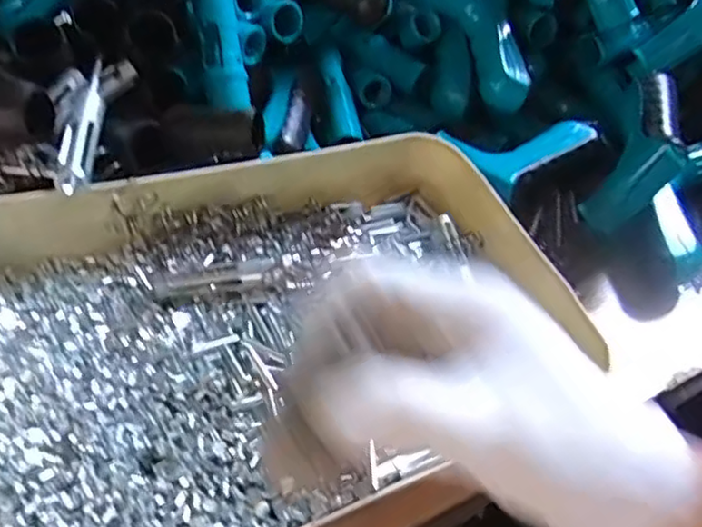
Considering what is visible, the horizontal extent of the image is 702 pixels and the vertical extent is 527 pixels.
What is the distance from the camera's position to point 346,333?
21.6 centimetres

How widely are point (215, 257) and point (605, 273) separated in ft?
0.897

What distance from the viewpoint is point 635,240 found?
0.462 metres

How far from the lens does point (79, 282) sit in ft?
1.278

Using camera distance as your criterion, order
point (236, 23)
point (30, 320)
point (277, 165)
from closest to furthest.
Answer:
point (30, 320) < point (277, 165) < point (236, 23)

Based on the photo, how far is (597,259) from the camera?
18.79 inches

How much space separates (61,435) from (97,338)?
0.208 ft

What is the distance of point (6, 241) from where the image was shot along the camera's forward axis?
1.243ft

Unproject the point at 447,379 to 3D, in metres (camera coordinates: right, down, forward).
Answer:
(0.029, 0.035, 0.204)

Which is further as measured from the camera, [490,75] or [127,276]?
[490,75]

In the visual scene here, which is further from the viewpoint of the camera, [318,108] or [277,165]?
[318,108]

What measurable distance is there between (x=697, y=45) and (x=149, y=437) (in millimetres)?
502

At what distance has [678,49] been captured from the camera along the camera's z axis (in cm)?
53.7

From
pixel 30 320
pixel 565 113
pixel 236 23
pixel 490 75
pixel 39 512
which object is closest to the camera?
pixel 39 512

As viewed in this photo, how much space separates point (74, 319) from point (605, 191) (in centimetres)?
35.9

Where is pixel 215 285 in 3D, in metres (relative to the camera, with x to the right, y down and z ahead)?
(-0.081, 0.013, 0.397)

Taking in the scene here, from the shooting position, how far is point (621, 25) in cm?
52.6

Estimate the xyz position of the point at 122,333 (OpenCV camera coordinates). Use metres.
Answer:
(-0.127, 0.039, 0.366)

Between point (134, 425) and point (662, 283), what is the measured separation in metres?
0.351

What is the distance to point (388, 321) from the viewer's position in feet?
0.708

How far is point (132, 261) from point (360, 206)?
0.531ft

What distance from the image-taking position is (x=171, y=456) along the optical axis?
12.37 inches

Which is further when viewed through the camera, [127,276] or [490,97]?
[490,97]
